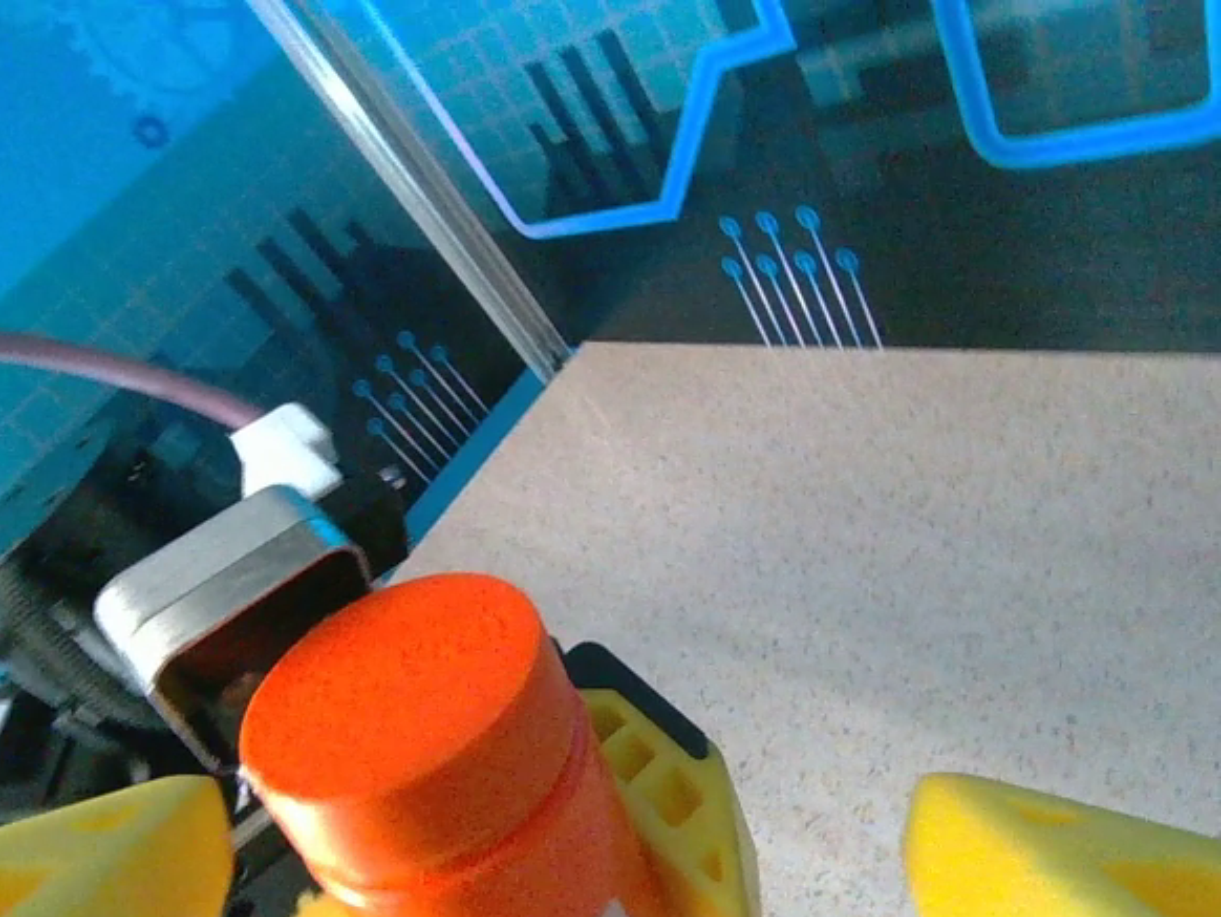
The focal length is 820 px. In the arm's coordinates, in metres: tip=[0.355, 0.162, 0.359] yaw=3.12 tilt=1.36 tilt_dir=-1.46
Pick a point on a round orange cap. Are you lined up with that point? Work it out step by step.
Round orange cap: at (403, 683)
Going straight down, the gripper lands: below the image
Offset right in the image: about -0.026 m
Offset up in the image: about 0.027 m
Image right, in the arm's axes = (cos(yaw), sin(yaw)) = (cos(3.12), sin(3.12)) = (-1.000, 0.022)
Image up, in the arm's axes = (-sin(yaw), cos(yaw)) = (-0.022, -1.000)
Move = offset right * image right + offset up * image up = -0.026 * (-1.000, 0.022) + 0.027 * (-0.022, -1.000) = (0.025, -0.028) m
New position = tip + move = (0.355, 0.162) + (0.025, -0.028) = (0.380, 0.134) m
Distance to move = sqrt(0.025^2 + (-0.028)^2) = 0.038 m
Lined up (within 0.02 m)? 0.038 >= 0.02, so no
